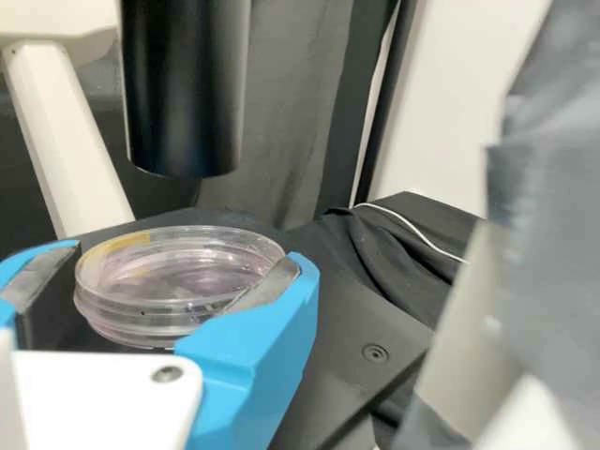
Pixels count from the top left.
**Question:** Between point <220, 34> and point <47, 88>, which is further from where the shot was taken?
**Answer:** Point <47, 88>, by depth.

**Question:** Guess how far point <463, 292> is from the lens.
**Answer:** Somewhere near 7.4 cm.

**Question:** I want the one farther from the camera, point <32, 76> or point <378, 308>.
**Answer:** Point <32, 76> sits farther back.

